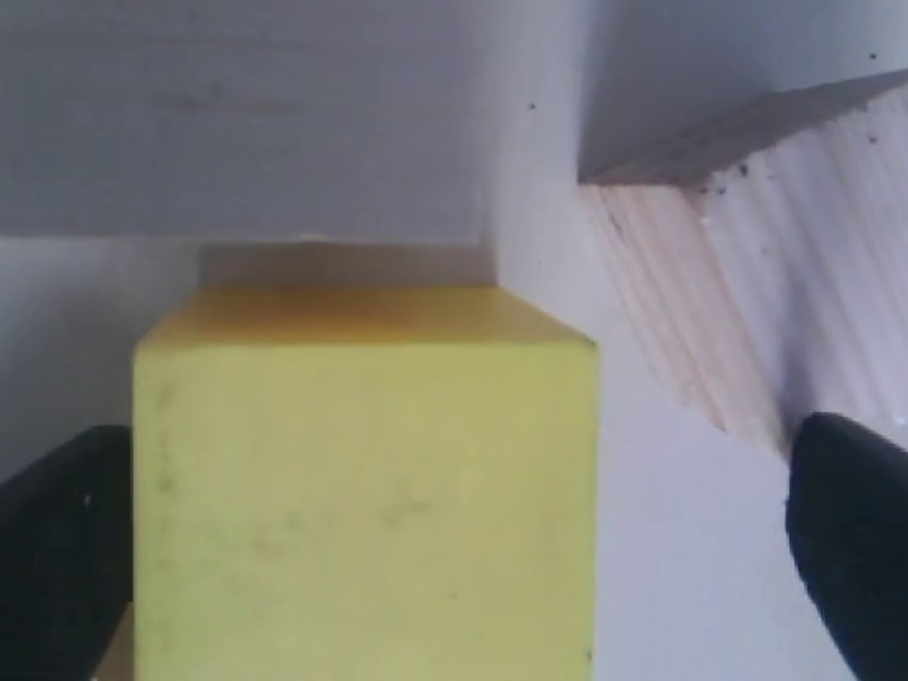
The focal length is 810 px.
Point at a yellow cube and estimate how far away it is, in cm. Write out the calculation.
Location: (363, 493)
Edge pixels: (134, 463), (597, 463)
Size in pixels = 597 - 134 = 463 px
Real size ≈ 6.0 cm
Depth = focal length × real size / size in pixels = 810 × 6.0 / 463 = 10.5 cm
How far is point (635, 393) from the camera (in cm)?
17.7
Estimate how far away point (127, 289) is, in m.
0.157
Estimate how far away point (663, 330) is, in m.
0.159
